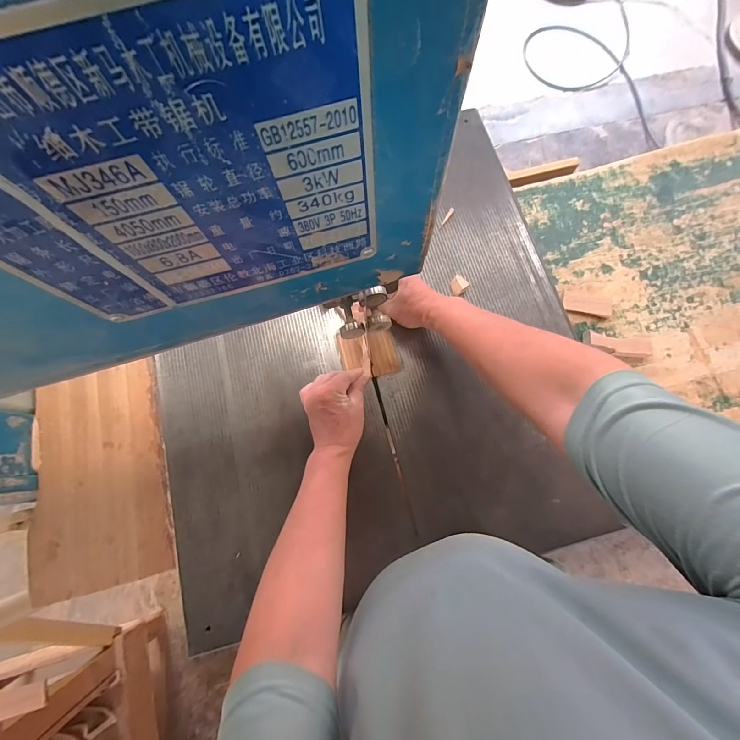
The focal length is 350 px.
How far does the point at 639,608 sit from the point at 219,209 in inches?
11.70

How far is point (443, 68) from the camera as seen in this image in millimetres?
87

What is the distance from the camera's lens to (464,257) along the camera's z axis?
59.4cm

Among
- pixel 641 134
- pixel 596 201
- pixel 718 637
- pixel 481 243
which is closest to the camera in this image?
pixel 718 637

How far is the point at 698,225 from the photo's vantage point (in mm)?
729

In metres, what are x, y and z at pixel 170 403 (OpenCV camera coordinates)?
(-0.309, 0.052, 0.535)

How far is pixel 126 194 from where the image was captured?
9.6 centimetres

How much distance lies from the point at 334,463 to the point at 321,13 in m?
0.406

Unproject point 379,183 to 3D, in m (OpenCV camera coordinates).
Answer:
(0.003, -0.063, 0.117)

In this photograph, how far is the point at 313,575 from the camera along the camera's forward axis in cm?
33.7

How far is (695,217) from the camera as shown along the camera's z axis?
28.87 inches

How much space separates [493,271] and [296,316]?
34.0 cm

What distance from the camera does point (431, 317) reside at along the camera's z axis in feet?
1.546

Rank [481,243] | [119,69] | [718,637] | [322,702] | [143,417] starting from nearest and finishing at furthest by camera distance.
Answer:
[119,69], [718,637], [322,702], [143,417], [481,243]

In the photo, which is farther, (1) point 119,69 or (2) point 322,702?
(2) point 322,702

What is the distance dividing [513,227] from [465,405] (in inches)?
13.09

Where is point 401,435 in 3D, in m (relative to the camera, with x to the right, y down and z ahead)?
(0.048, 0.099, 0.523)

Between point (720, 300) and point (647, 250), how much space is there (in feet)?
0.552

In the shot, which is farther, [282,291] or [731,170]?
[731,170]

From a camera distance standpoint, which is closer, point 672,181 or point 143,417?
point 143,417

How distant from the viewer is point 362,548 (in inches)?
18.49

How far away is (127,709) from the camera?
0.940 meters

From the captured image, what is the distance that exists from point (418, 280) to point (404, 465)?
269 mm
